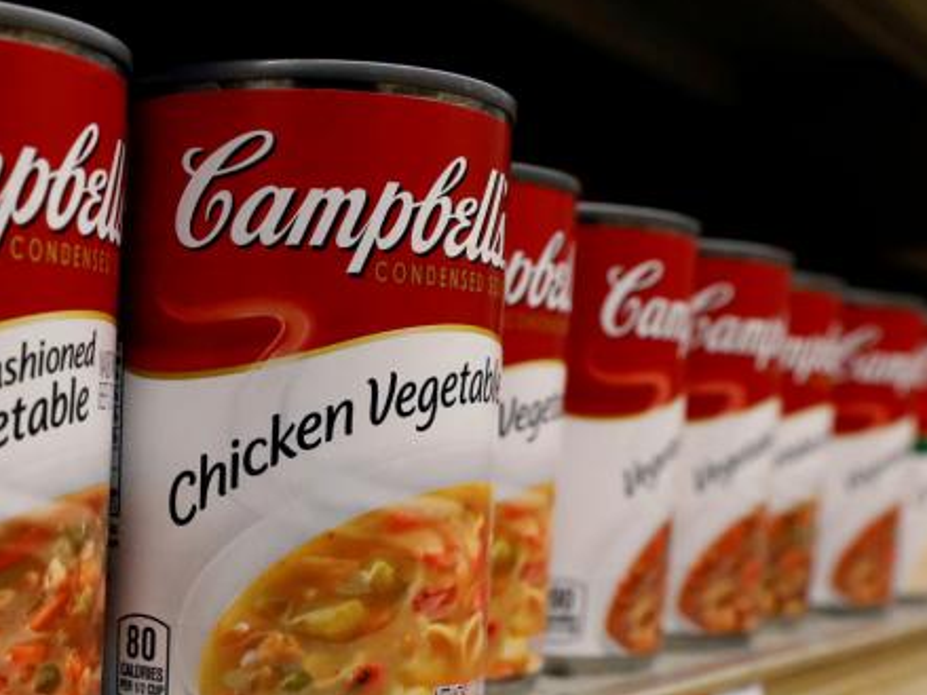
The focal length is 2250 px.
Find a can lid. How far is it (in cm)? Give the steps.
Position in the image: (332, 79)
Endpoints: (146, 79), (514, 100)
Size in pixels = √((514 − 146)² + (100 − 79)²) = 369 px
True size ≈ 6.1 cm
Depth = focal length × true size / size in pixels = 2250 × 6.1 / 369 = 37.2 cm
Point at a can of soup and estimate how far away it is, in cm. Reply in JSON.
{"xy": [309, 417], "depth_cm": 37.6}
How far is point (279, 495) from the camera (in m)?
0.377
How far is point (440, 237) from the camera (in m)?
0.384
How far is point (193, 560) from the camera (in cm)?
38.2
